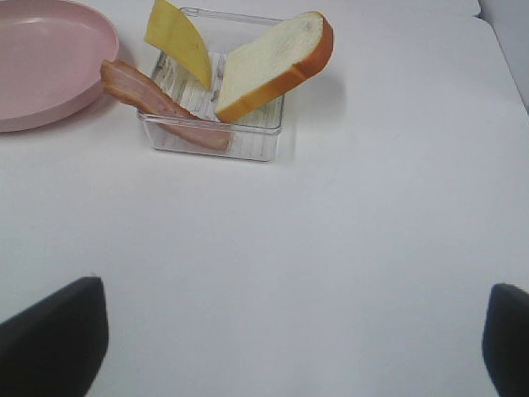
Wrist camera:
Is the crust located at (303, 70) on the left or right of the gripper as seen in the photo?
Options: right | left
right
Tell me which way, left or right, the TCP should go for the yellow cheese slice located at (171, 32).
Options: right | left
left
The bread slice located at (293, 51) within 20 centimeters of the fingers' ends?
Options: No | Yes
No
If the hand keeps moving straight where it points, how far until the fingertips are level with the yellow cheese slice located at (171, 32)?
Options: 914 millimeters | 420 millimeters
420 millimeters
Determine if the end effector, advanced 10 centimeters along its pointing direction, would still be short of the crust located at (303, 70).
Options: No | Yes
Yes
